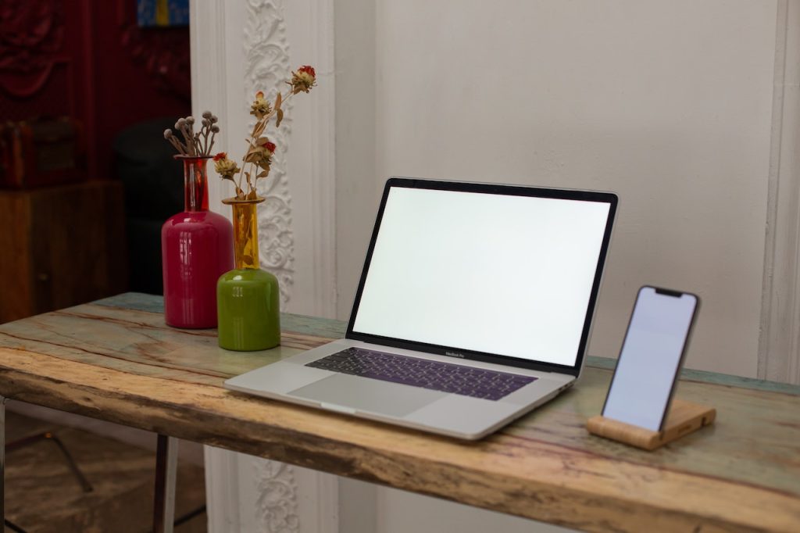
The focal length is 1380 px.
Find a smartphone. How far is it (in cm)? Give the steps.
Location: (651, 358)
Edge pixels: (630, 423), (673, 291)
Span in the image = √((673 - 630)² + (423 - 291)²) = 139 px
Real span ≈ 13.6 cm
Depth = focal length · real span / span in the image = 1380 · 13.6 / 139 = 135.0 cm
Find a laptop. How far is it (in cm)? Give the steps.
Location: (458, 309)
Edge pixels: (260, 395), (615, 209)
Span in the image = √((615 - 260)² + (395 - 209)²) = 401 px
Real span ≈ 44.4 cm
Depth = focal length · real span / span in the image = 1380 · 44.4 / 401 = 152.8 cm
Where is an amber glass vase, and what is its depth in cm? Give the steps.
Location: (247, 289)
Edge pixels: (244, 201), (251, 350)
Span in the image = √((251 - 244)² + (350 - 201)²) = 149 px
Real span ≈ 17.2 cm
Depth = focal length · real span / span in the image = 1380 · 17.2 / 149 = 159.3 cm
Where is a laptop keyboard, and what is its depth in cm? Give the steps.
Location: (424, 373)
Edge pixels: (308, 363), (534, 380)
Span in the image = √((534 - 308)² + (380 - 363)²) = 227 px
Real span ≈ 24.4 cm
Depth = focal length · real span / span in the image = 1380 · 24.4 / 227 = 148.3 cm
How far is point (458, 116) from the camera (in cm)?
183.7
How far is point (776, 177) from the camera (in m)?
1.62
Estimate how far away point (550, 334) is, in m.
1.50
